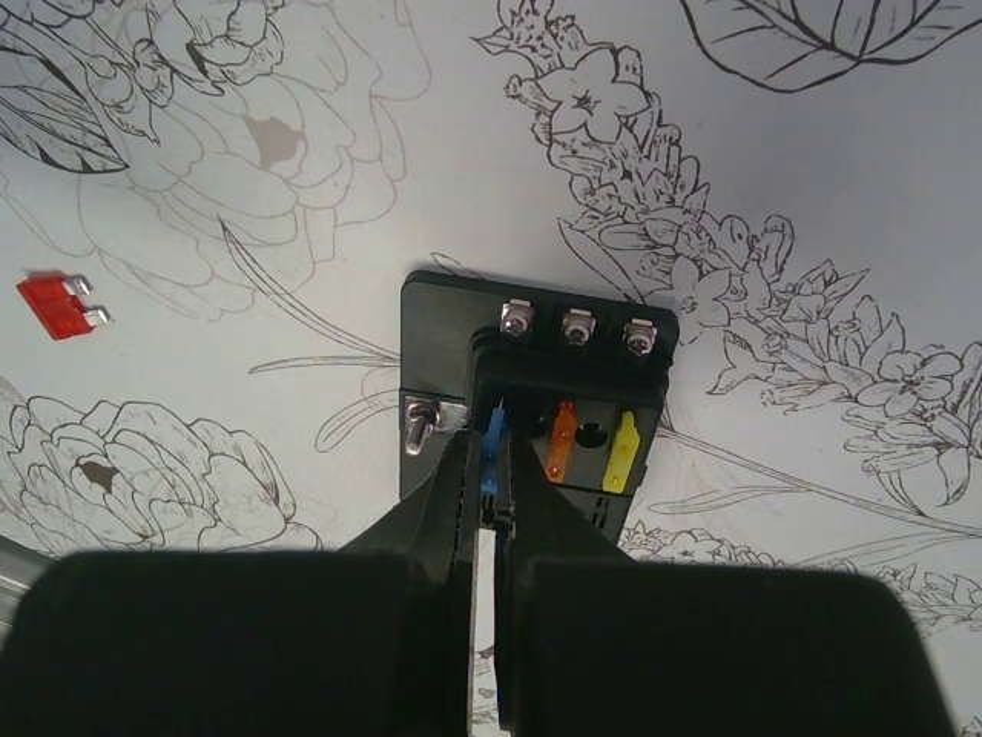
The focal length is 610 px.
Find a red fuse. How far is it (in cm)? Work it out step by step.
Pixel: (52, 295)
Opposite edges: (45, 273), (82, 333)
Size in the image = √((82 − 45)² + (333 − 273)²) = 70 px
Physical size ≈ 1.9 cm
Depth = focal length × physical size ÷ size in the image = 610 × 1.9 ÷ 70 = 16.6 cm
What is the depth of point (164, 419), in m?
0.20
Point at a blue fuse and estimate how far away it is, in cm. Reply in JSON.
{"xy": [496, 429], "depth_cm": 14.1}
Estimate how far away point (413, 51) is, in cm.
12.5
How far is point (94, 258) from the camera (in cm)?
16.7
